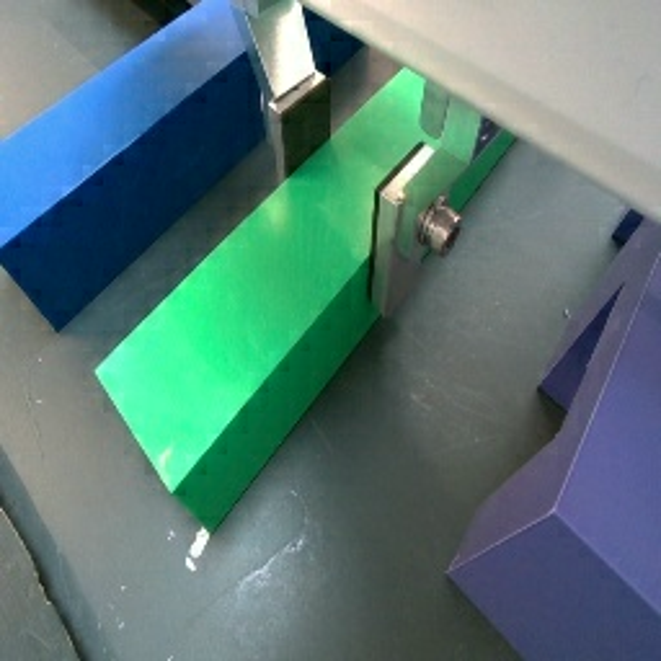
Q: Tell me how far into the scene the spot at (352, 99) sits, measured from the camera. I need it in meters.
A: 0.21 meters
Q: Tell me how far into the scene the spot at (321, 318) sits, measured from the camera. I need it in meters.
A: 0.13 meters
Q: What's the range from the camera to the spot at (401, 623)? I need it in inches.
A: 5 inches
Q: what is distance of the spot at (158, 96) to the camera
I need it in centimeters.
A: 16 centimeters
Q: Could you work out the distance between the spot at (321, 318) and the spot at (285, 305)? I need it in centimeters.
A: 1 centimeter
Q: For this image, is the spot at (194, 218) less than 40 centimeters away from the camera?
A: yes
